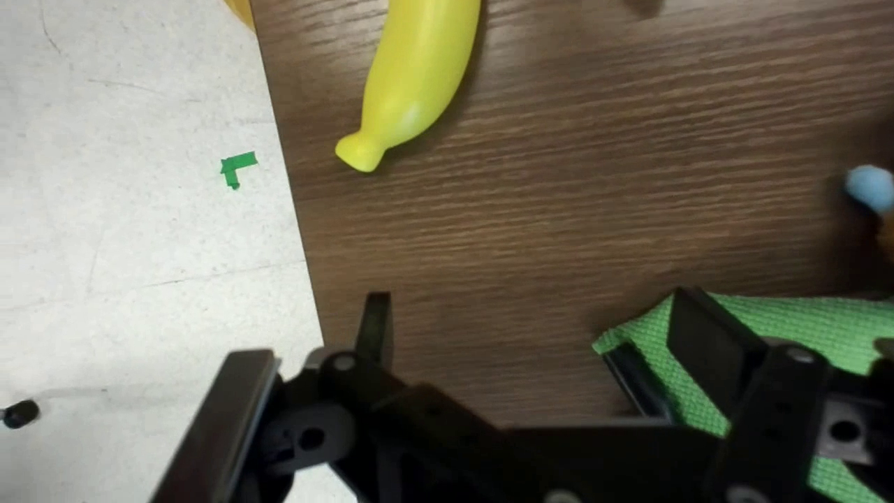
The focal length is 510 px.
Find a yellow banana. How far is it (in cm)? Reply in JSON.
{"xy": [420, 70], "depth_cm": 17.4}
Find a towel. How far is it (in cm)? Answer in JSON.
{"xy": [823, 325], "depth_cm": 16.6}
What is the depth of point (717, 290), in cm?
19.4
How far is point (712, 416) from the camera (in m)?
0.181
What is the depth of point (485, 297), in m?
0.210
